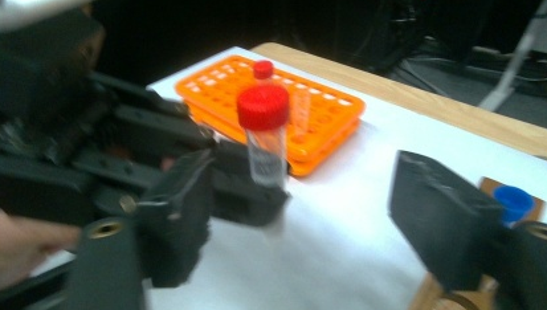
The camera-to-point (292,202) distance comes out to 0.302 m.
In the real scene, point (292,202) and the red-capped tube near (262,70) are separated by 0.135 m, point to point.
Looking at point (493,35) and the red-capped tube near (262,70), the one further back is point (493,35).
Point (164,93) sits 0.494 m from the camera.
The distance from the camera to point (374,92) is 0.481 m.
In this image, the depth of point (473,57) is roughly 1.748 m.
